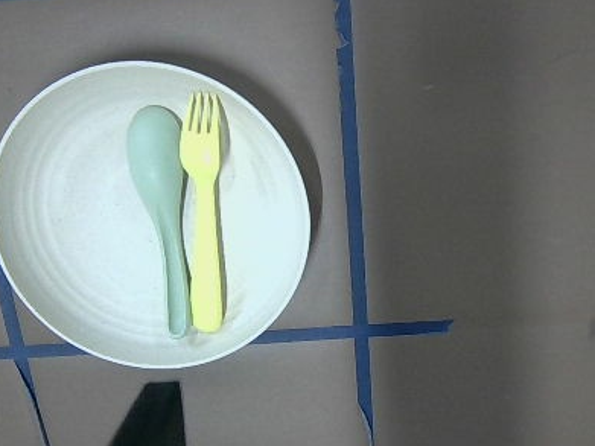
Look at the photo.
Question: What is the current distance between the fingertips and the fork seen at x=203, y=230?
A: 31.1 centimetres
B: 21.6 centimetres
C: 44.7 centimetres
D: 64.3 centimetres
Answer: A: 31.1 centimetres

